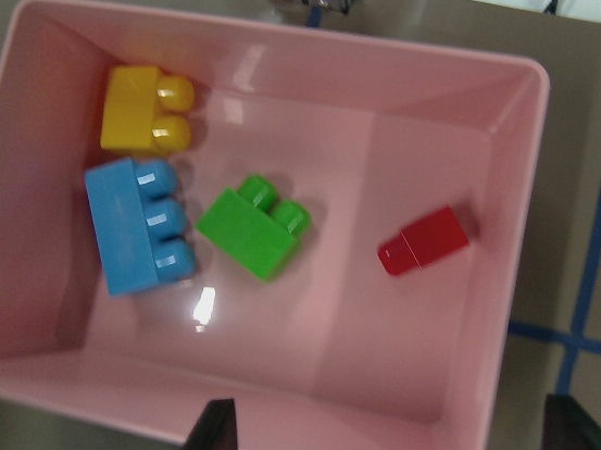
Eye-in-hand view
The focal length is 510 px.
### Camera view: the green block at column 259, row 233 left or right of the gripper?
left

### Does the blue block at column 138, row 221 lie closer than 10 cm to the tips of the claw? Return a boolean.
false

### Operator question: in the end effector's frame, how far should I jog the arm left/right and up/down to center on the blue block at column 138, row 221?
16.7 cm to the left and 3.9 cm up

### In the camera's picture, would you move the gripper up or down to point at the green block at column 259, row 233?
up

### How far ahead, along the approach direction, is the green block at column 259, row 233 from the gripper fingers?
around 21.6 cm

